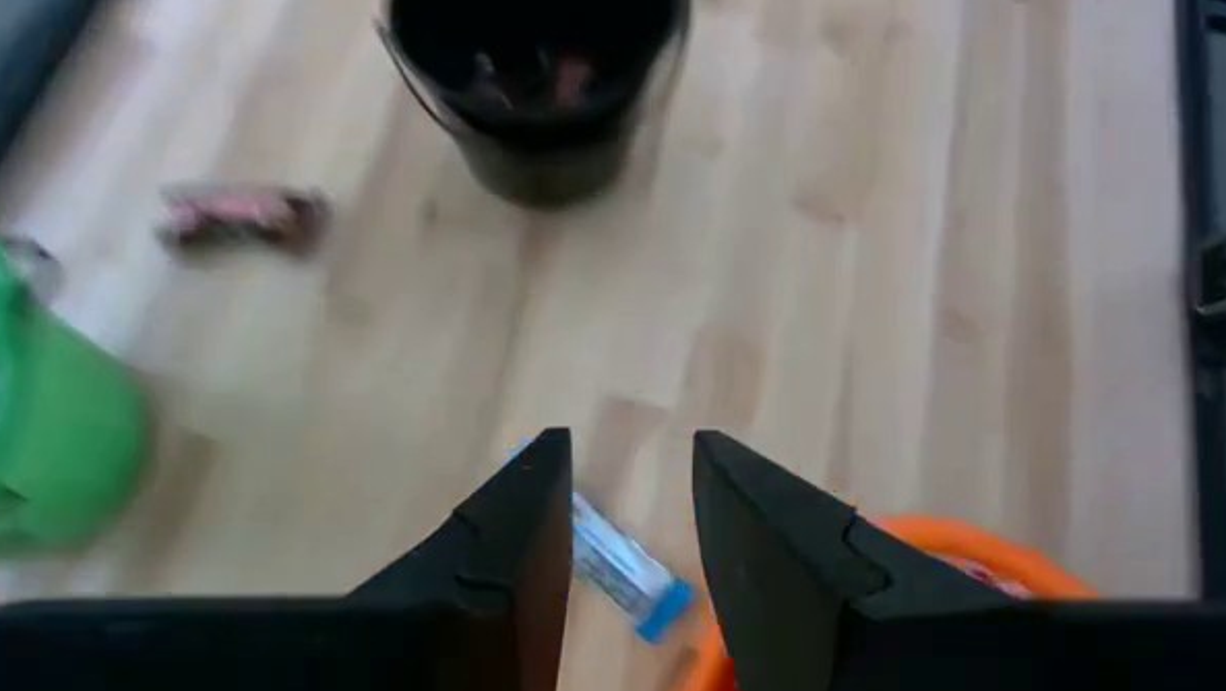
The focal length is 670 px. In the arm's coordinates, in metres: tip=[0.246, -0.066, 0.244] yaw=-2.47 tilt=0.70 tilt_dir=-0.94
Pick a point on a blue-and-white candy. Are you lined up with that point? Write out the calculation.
Blue-and-white candy: pixel (615, 565)
Going straight down, the gripper lands at: (582, 546)
Offset right in the image ≈ 0.015 m
Offset up in the image ≈ -0.011 m
Image right, in the arm's axes = (cos(yaw), sin(yaw)) = (cos(-2.47), sin(-2.47)) = (-0.783, -0.622)
Image up, in the arm's axes = (-sin(yaw), cos(yaw)) = (0.622, -0.783)
Move = offset right · image right + offset up · image up = 0.015 · (-0.783, -0.622) + (-0.011) · (0.622, -0.783) = (-0.019, -0.001) m
Goal = tip + move = (0.246, -0.066) + (-0.019, -0.001) = (0.227, -0.067) m
Length of the move = √((-0.019)² + (-0.001)²) = 0.019 m
Lined up (within 0.02 m)? 0.019 < 0.02, so yes
